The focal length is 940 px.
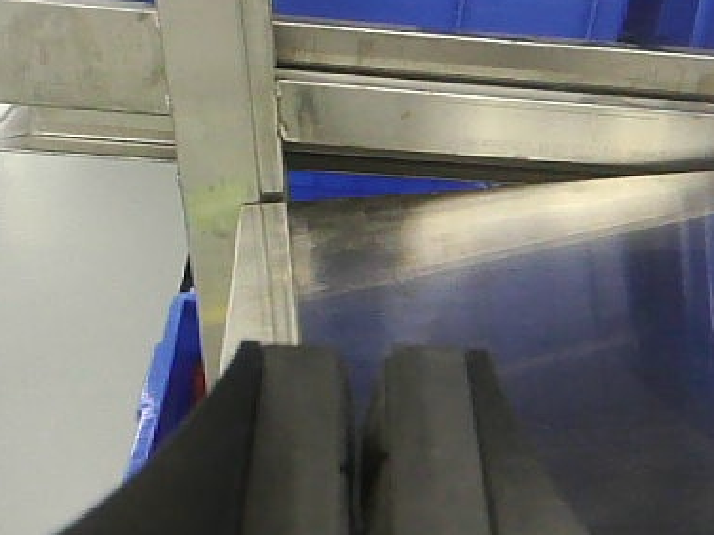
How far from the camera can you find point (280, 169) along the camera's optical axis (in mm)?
556

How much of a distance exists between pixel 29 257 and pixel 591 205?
6.007 feet

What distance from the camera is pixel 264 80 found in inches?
21.01

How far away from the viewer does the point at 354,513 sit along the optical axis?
0.292 feet

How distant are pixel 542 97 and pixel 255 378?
19.23 inches

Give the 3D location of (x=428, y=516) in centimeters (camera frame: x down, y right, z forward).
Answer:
(2.2, 0.6, 8.3)

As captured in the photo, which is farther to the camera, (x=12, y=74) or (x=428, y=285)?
(x=12, y=74)

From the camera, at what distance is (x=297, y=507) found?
0.084 meters

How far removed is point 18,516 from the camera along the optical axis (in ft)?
4.475

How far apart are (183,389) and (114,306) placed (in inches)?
42.01

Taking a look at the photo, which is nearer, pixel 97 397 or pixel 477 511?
pixel 477 511

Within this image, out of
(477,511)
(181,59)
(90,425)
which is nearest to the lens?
(477,511)

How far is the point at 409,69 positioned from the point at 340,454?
0.514m

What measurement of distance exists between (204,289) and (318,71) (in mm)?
154

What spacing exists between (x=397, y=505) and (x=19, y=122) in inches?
23.05

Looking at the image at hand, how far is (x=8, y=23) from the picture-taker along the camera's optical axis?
555 millimetres

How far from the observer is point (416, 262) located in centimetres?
47.7

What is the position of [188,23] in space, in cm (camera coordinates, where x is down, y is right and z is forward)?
(-13.7, -9.4, 51.6)

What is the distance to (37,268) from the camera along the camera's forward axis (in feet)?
6.843

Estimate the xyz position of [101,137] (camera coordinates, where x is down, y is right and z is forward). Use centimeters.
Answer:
(-8.4, -16.5, 59.8)

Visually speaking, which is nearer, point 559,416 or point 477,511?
point 477,511

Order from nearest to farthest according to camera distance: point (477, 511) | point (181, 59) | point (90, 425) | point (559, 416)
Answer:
point (477, 511)
point (559, 416)
point (181, 59)
point (90, 425)

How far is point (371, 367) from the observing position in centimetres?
39.0
